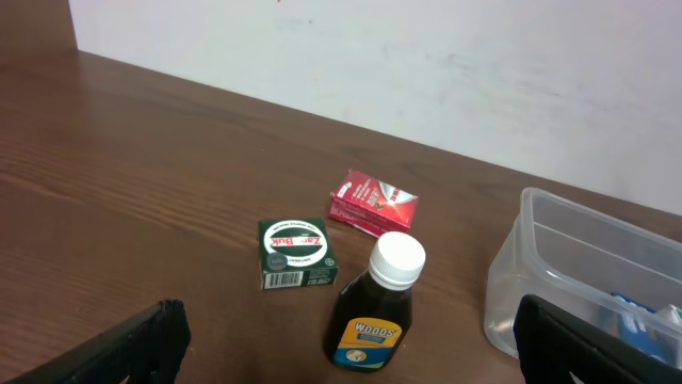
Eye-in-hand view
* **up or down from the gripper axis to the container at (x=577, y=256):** Down
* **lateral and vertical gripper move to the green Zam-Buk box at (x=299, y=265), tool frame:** Left: 3.6cm, down: 10.7cm
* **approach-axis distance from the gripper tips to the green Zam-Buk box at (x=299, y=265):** 16.0cm
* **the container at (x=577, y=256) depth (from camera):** 30.9cm
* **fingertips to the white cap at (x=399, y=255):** 10.5cm
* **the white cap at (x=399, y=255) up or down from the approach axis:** Down
